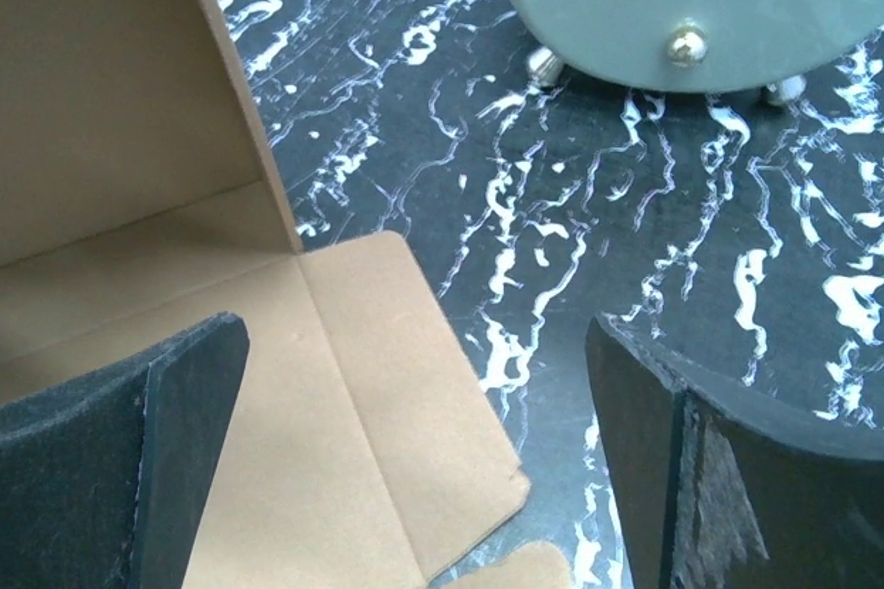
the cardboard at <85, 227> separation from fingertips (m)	0.271
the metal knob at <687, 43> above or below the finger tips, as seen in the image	above
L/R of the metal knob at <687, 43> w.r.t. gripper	right
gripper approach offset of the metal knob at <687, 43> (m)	0.227
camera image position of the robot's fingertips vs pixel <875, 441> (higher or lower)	higher
